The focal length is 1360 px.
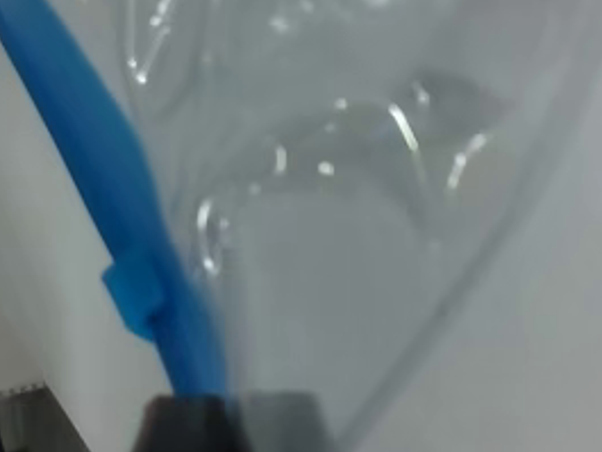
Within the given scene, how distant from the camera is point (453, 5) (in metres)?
0.291

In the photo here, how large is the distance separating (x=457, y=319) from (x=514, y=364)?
0.020 m

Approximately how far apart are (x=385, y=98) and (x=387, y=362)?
6.5 centimetres

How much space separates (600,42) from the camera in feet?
0.847

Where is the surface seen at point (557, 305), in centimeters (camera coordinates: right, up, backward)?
(5.1, -1.6, -28.1)

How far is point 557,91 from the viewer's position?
0.271 m

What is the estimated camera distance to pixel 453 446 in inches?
12.80

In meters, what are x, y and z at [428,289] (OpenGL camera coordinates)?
(0.029, -0.014, -0.316)

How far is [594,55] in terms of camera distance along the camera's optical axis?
0.260 m

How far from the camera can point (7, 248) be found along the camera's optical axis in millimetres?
622

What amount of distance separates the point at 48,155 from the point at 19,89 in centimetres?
3.9

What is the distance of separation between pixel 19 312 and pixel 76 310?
0.083m

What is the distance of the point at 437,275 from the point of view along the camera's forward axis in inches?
12.30

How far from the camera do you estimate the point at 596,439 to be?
0.279 meters

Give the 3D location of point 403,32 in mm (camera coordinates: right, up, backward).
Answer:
(23, 43, -304)

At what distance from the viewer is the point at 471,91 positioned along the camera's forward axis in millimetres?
292
